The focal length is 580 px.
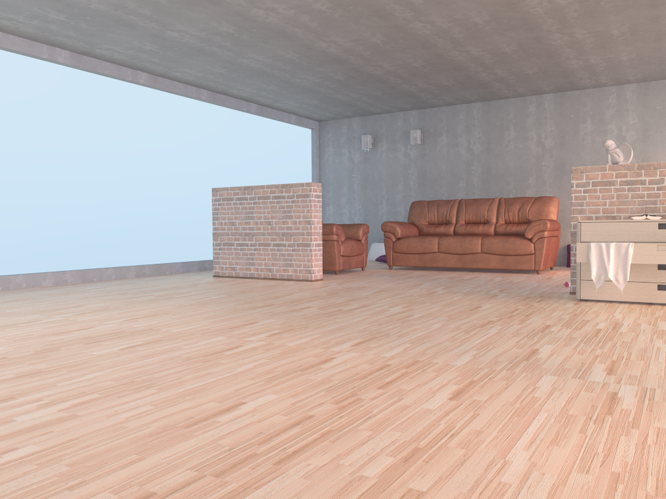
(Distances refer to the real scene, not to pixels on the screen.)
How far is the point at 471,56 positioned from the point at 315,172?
4.36 meters

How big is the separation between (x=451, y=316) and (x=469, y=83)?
16.0ft

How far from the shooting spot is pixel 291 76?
23.6 ft

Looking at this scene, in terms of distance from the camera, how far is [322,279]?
6296mm

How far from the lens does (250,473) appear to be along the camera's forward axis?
1349 millimetres

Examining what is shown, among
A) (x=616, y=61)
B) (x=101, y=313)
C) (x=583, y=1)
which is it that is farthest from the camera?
(x=616, y=61)

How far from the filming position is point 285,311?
3.97m

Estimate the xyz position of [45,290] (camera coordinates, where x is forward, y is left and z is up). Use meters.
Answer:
(5.49, 2.74, -0.39)

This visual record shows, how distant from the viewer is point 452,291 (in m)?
5.11

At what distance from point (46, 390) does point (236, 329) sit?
130cm

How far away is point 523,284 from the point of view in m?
5.68

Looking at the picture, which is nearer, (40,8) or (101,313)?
(101,313)

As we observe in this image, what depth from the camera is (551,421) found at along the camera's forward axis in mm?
1693

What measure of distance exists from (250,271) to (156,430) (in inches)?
195

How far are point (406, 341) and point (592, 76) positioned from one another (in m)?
5.98

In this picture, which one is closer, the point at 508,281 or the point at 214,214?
the point at 508,281

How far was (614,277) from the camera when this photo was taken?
4.03m

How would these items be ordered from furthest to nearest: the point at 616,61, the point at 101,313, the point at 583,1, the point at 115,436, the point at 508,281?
the point at 616,61, the point at 508,281, the point at 583,1, the point at 101,313, the point at 115,436

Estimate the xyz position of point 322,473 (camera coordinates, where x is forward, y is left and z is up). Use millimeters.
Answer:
(1349, 25, -524)

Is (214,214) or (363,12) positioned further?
(214,214)

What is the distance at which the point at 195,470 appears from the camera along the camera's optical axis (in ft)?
4.50

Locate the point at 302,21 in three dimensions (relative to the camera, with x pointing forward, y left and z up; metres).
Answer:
(5.28, 0.28, 2.09)

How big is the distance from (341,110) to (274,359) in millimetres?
7319
